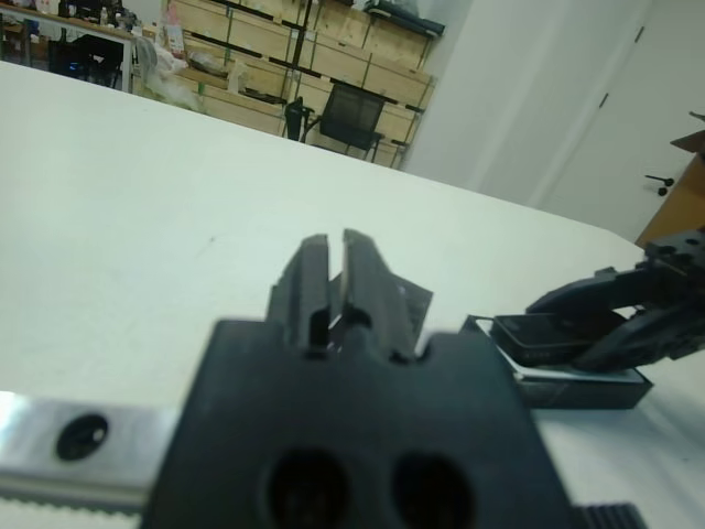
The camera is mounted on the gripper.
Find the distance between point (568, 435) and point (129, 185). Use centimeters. Estimated: 33.5 centimeters.
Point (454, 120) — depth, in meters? About 2.607 meters.
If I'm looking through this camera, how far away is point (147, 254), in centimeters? 19.0 centimeters from the camera.
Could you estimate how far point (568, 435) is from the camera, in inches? 6.4 inches.
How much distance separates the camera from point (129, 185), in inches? It's about 10.3 inches away.
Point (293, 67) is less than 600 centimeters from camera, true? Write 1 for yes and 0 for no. 1
